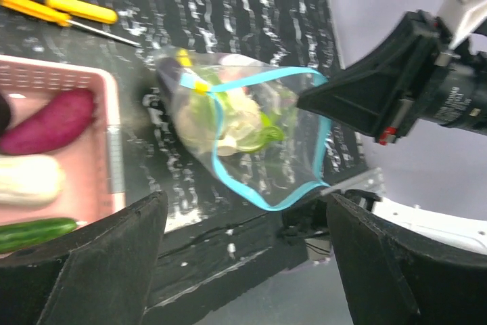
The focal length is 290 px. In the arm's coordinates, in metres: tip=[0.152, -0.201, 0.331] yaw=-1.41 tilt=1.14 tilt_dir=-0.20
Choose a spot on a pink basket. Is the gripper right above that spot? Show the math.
Pink basket: at (29, 80)
Where the gripper would land: (108, 203)
Gap right in the picture: about -0.102 m
Gap up in the picture: about 0.136 m
Picture right, in the arm's axes = (cos(yaw), sin(yaw)) = (cos(-1.41), sin(-1.41)) = (0.160, -0.987)
Picture up, in the arm's axes = (-sin(yaw), cos(yaw)) = (0.987, 0.160)
Move = gap right * picture right + gap up * picture up = -0.102 * (0.160, -0.987) + 0.136 * (0.987, 0.160) = (0.118, 0.122) m
New position = tip + move = (0.152, -0.201) + (0.118, 0.122) = (0.270, -0.079) m
Distance to move = sqrt(0.118^2 + 0.122^2) = 0.170 m
Lined up (within 0.02 m)? 0.170 >= 0.02, so no
